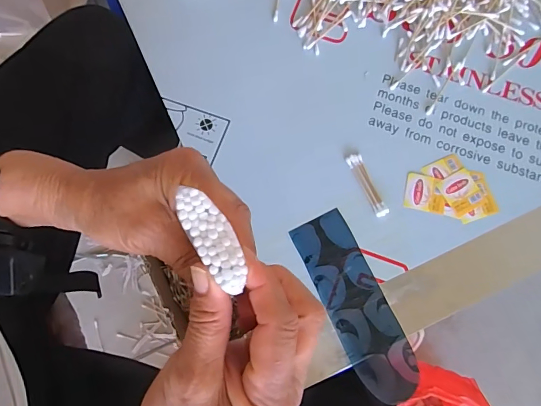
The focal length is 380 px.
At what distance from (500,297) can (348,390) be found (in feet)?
2.110

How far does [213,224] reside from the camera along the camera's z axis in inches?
7.55

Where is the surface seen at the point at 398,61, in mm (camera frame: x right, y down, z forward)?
(149, -165, 448)

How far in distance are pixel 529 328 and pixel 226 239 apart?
34.96 inches

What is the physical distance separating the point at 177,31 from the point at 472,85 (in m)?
0.354

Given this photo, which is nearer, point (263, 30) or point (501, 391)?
point (263, 30)

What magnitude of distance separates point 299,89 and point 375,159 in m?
0.119

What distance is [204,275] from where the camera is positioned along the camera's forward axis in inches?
7.48

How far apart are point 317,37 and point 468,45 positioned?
17.6cm

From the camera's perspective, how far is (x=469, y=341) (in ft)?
2.676

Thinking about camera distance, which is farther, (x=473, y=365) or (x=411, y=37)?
(x=473, y=365)

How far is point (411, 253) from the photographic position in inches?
15.84

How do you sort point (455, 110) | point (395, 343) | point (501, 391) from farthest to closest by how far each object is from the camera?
point (501, 391) > point (455, 110) > point (395, 343)

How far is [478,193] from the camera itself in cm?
41.5

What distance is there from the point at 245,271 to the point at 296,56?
0.336 metres

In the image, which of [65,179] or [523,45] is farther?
[523,45]

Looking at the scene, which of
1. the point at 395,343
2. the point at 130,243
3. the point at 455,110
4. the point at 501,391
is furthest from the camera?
the point at 501,391

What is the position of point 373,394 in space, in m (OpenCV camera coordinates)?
(0.100, 0.185, 0.371)

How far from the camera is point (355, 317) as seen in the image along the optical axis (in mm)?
387

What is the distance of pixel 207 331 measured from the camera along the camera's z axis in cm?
18.8

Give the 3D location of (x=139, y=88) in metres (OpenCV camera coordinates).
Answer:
(-0.156, -0.136, 0.455)

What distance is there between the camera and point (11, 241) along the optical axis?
0.248 metres

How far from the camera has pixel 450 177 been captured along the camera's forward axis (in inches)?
16.47
